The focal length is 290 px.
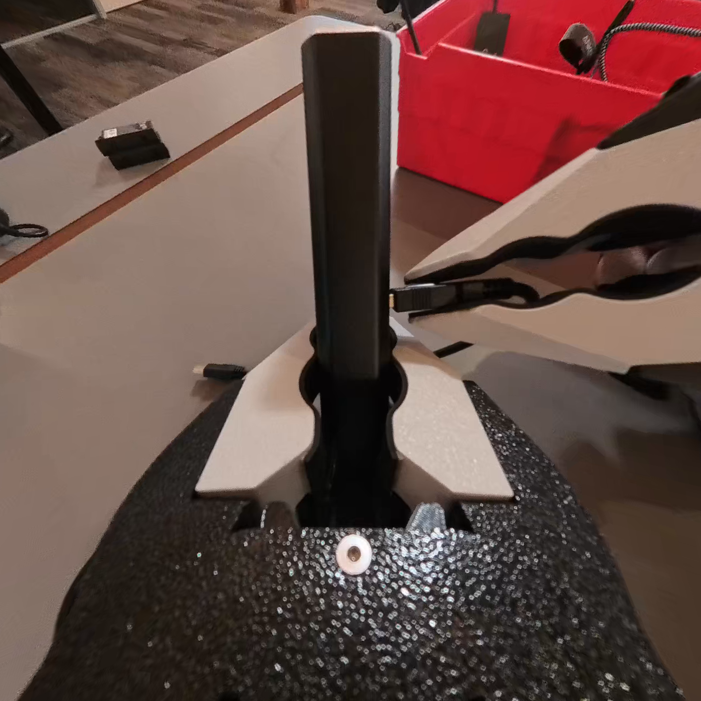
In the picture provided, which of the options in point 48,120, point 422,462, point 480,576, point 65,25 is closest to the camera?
point 480,576

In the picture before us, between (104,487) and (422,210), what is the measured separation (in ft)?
1.061

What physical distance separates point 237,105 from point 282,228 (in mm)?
246

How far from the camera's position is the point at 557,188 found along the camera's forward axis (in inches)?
3.39

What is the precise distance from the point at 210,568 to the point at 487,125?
0.321 metres

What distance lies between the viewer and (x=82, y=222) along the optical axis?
274 mm

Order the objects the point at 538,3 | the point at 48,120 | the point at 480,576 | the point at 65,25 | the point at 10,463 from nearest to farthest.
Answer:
the point at 480,576, the point at 10,463, the point at 538,3, the point at 48,120, the point at 65,25

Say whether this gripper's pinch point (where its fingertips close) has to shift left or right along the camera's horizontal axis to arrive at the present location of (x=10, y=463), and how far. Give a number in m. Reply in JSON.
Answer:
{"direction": "left", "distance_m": 0.202}

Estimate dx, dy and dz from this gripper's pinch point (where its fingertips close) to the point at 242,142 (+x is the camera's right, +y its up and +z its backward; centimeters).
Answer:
(-12.5, 22.6, -18.9)

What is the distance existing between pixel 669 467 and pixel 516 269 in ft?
0.541

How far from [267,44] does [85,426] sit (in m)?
0.618

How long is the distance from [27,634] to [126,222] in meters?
0.294

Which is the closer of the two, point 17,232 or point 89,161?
point 17,232

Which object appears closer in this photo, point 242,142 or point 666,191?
point 666,191

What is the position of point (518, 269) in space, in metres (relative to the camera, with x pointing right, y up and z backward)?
(0.143, 0.069, -0.250)

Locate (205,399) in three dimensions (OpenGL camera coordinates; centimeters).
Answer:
(-9.6, -3.3, -19.5)

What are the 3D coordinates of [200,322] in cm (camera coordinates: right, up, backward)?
(-11.4, 2.1, -22.4)

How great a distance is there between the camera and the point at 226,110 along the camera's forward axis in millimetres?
375

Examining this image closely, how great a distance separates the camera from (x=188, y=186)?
30.2cm

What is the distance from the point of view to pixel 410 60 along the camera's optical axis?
23.2 centimetres

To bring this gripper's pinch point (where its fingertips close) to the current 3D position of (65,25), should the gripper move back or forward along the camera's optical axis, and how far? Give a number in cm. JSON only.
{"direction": "forward", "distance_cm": 227.7}

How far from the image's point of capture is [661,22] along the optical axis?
274mm

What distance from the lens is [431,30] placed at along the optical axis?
263 mm

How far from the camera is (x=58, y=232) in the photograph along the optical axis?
0.269m

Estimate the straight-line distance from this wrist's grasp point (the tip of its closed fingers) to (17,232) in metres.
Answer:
0.312

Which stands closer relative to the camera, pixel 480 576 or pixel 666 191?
pixel 480 576

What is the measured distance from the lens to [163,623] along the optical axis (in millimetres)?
42
